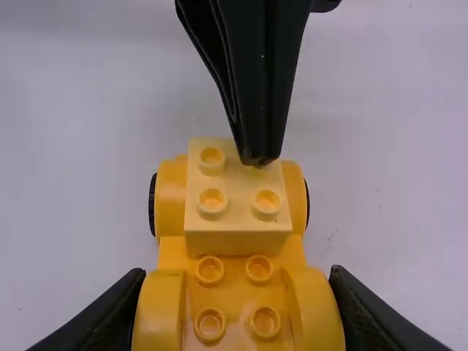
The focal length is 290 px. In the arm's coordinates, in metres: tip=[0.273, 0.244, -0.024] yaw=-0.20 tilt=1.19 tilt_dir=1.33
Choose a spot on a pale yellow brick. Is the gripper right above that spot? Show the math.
Pale yellow brick: pixel (238, 240)
Going straight down, the gripper lands at: (236, 284)
Gap right in the image ≈ -0.001 m
Gap up in the image ≈ 0.008 m
Image right, in the arm's axes = (cos(yaw), sin(yaw)) = (cos(-0.20), sin(-0.20)) = (0.980, -0.199)
Image up, in the arm's axes = (-sin(yaw), cos(yaw)) = (0.199, 0.980)
Move = gap right × image right + gap up × image up = -0.001 × (0.980, -0.199) + 0.008 × (0.199, 0.980) = (0.001, 0.008) m
Goal = tip + move = (0.273, 0.244) + (0.001, 0.008) = (0.274, 0.252) m
Distance to move = √(0.001² + 0.008²) = 0.008 m
Lined up (within 0.02 m)? 0.008 < 0.02, so yes
